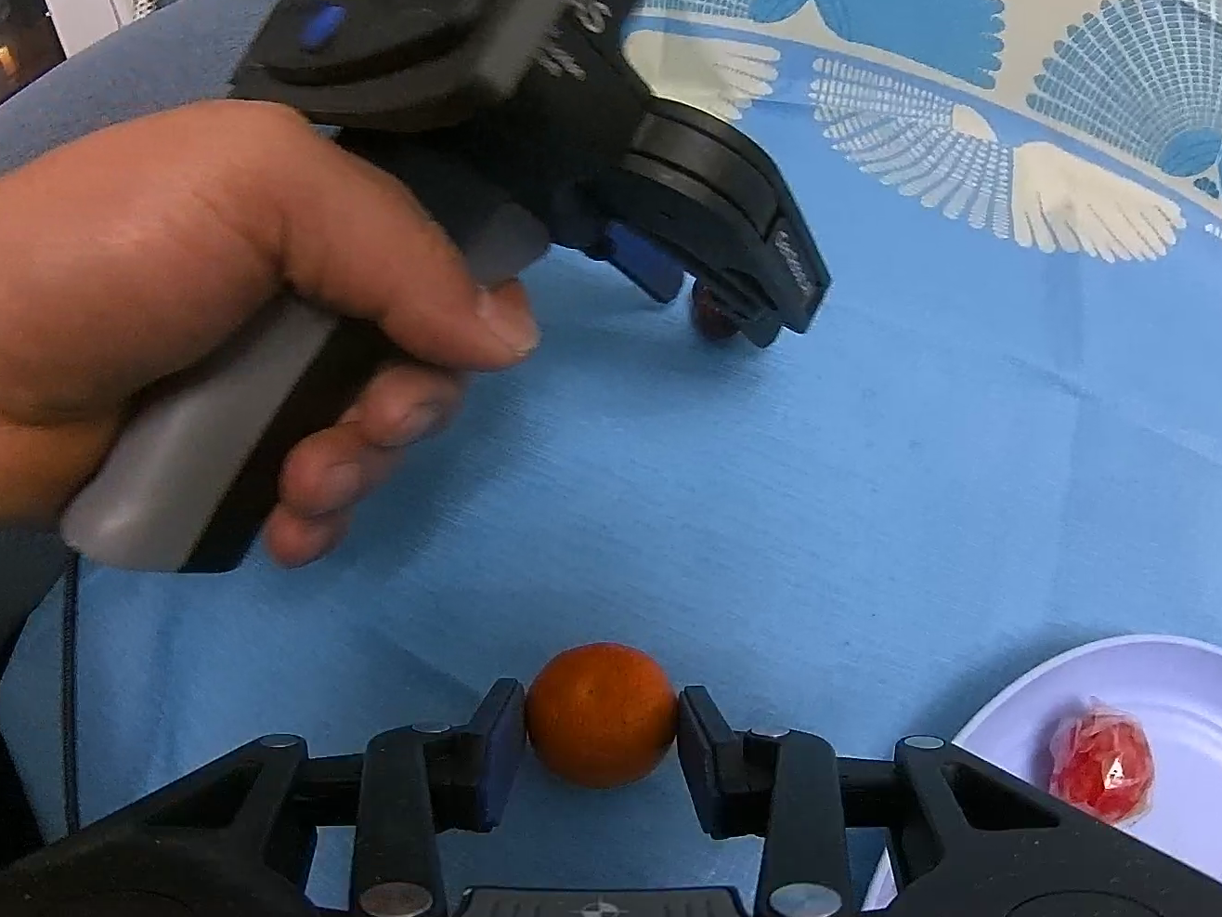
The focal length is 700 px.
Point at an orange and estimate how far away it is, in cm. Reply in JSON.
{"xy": [600, 708], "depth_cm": 13.6}
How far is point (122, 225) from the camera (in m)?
0.079
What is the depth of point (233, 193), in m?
0.088
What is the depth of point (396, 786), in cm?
8.0
